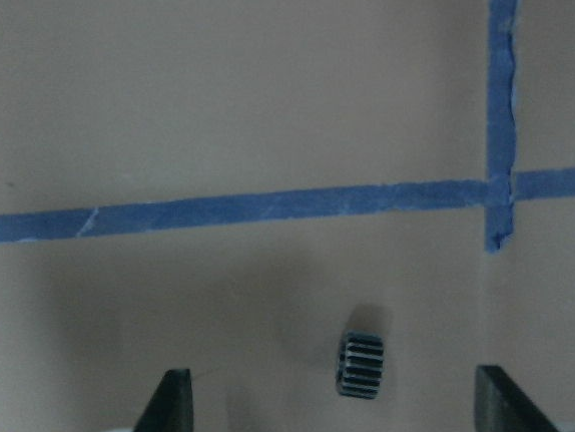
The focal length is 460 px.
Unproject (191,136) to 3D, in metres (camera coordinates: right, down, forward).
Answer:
(-0.029, -0.024, 0.141)

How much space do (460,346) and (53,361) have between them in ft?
0.449

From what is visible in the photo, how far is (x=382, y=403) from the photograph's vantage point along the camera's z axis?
0.525 ft

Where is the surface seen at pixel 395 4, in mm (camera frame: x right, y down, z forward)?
(31, -61, 132)

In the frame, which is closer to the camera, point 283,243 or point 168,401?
point 168,401

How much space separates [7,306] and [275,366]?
3.56 inches

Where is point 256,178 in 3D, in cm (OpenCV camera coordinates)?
(-0.9, -1.1, 14.4)

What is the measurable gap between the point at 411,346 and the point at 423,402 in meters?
0.022

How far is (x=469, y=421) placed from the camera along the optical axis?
0.161 m

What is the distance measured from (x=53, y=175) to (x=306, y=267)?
8.4 centimetres

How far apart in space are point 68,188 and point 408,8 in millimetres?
116

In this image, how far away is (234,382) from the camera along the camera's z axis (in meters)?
0.159

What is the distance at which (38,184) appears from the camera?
145mm

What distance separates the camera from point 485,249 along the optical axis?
14.7 cm

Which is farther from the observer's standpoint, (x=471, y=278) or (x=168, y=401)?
(x=471, y=278)

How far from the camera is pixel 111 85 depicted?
13.8 centimetres

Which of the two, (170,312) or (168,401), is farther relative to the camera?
(170,312)

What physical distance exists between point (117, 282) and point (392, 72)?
0.108 m

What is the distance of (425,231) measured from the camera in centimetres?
14.6

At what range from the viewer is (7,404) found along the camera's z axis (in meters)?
0.162

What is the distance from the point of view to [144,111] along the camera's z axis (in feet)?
0.458
